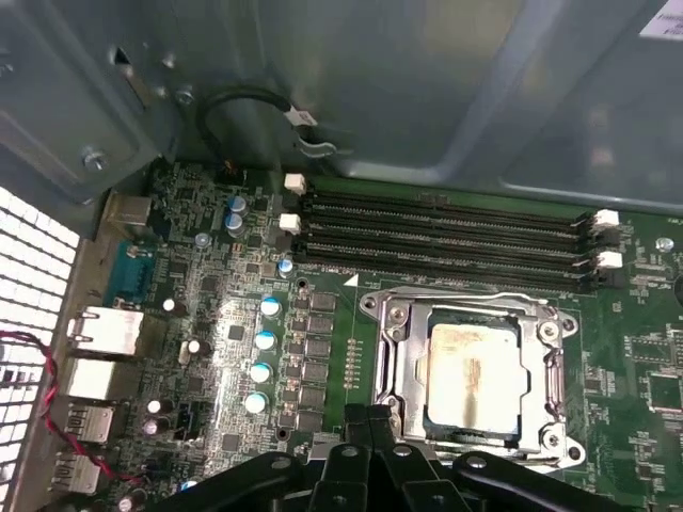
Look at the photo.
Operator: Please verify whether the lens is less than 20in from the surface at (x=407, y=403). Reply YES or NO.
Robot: YES
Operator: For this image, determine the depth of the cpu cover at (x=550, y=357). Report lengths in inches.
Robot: Somewhere near 7.4in.
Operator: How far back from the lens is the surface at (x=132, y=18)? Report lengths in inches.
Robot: Close to 4.9in.
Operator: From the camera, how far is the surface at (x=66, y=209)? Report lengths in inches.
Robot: Its depth is about 6.0in.
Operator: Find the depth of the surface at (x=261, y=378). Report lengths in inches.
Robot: Estimated at 7.0in.
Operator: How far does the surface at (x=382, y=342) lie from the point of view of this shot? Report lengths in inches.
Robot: Maybe 7.4in.
